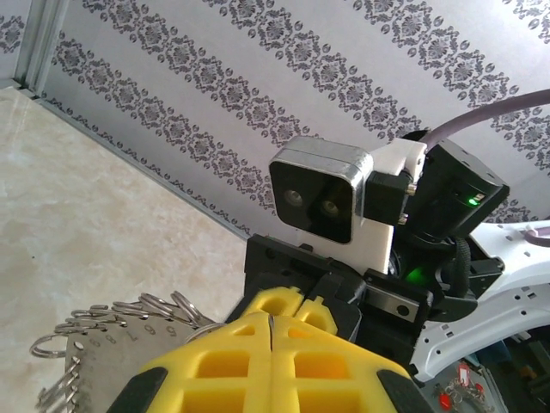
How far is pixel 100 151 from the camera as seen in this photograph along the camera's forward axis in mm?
618

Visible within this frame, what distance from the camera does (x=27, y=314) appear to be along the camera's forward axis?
362 millimetres

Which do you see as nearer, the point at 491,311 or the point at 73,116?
the point at 491,311

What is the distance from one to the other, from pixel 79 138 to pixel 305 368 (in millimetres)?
663

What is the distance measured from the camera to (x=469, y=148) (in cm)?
62.8

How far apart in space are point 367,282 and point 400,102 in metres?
0.521

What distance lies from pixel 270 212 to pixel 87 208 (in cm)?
36.9

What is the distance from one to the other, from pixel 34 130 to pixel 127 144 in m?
0.187

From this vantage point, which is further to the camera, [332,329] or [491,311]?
[491,311]

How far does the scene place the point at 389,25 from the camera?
54.9 centimetres

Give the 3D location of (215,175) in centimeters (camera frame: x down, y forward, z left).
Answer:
(-7.3, 72.7, 11.6)

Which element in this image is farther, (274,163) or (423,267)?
(423,267)

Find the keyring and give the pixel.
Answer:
(76, 326)

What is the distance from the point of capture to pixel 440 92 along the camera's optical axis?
58.7 centimetres

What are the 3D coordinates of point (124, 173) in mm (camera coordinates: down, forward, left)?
(-66, 615, 265)

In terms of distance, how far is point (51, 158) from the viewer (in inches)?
21.17

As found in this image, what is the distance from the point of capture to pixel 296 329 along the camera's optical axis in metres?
0.083

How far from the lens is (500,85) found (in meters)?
0.569
